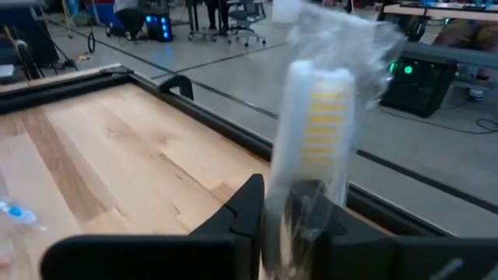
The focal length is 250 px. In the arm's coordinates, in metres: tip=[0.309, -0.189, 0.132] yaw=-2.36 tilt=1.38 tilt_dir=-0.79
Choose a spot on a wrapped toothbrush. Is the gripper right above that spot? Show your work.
Wrapped toothbrush: at (319, 117)
Where the gripper would land: below the image
Offset right in the image ≈ 0.010 m
Offset up in the image ≈ -0.021 m, ignoring height (the point only appears above the landing spot because of the viewpoint)
Image right, in the arm's axes = (cos(yaw), sin(yaw)) = (cos(-2.36), sin(-2.36)) = (-0.710, -0.704)
Image up, in the arm's axes = (-sin(yaw), cos(yaw)) = (0.704, -0.710)
Move = offset right × image right + offset up × image up = 0.010 × (-0.710, -0.704) + (-0.021) × (0.704, -0.710) = (-0.022, 0.008) m
Target = tip + move = (0.309, -0.189) + (-0.022, 0.008) = (0.287, -0.181) m
Distance to move = √((-0.022)² + 0.008²) = 0.023 m
Lined up (within 0.02 m)? 0.023 ≥ 0.02, so no
